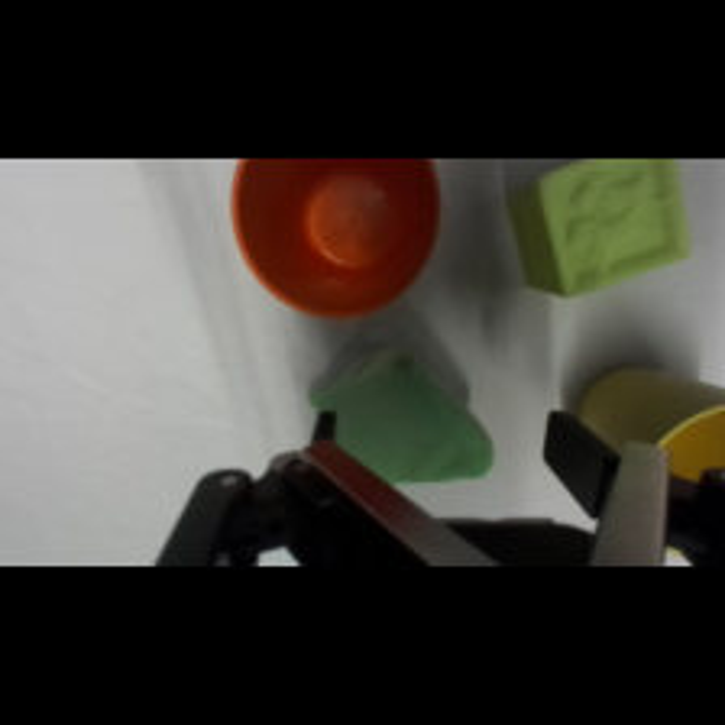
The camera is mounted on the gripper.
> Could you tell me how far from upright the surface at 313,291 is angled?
7 deg
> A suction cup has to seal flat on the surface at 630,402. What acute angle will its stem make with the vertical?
83 deg
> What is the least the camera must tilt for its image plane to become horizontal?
16 deg
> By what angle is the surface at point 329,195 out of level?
3 deg
